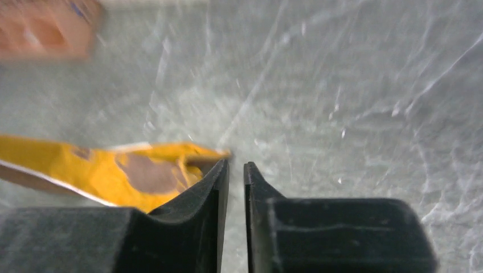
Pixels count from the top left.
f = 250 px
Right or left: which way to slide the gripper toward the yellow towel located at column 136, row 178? That's left.
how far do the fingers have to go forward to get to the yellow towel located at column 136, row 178 That'd be 13.2 cm.
